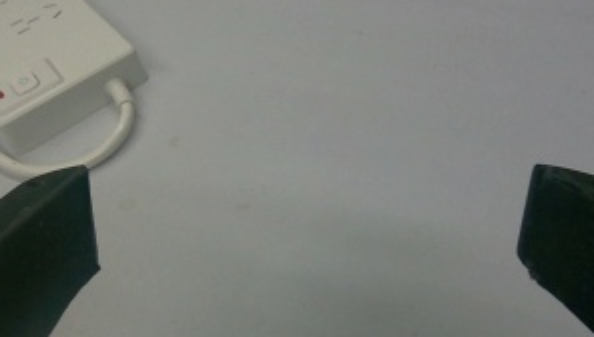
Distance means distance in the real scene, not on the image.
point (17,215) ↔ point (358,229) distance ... 154 millimeters.
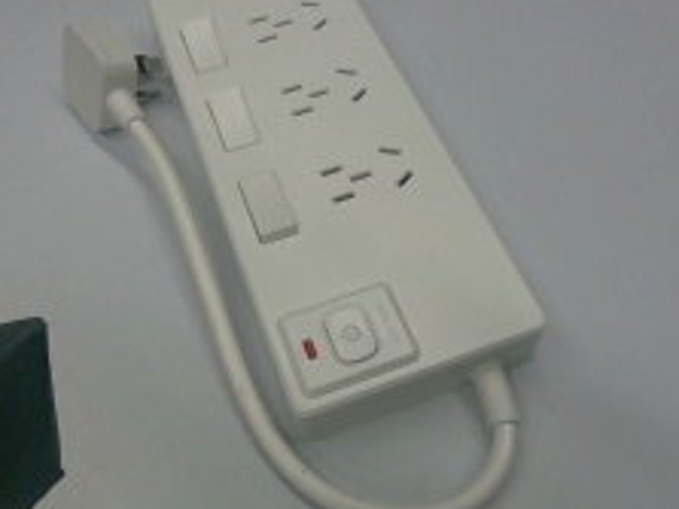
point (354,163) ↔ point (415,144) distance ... 24 millimeters.
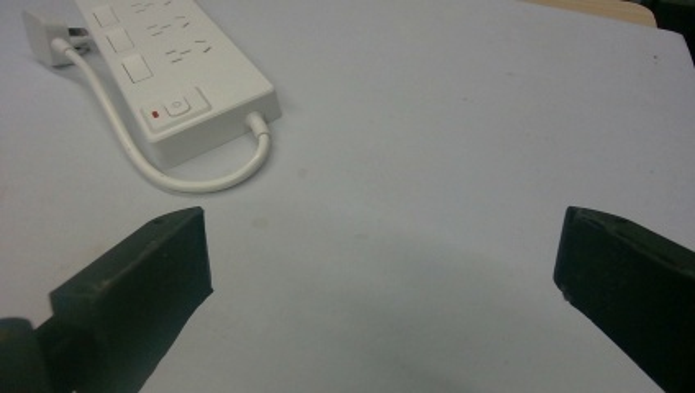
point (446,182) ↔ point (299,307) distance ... 115 millimeters.
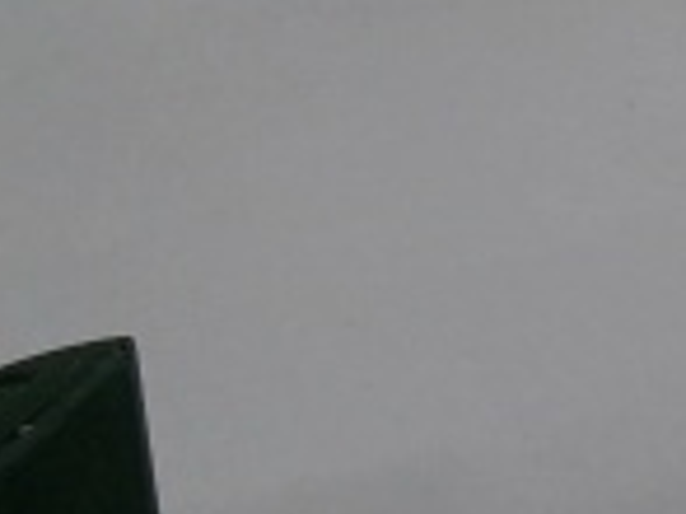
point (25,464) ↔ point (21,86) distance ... 191 millimeters.
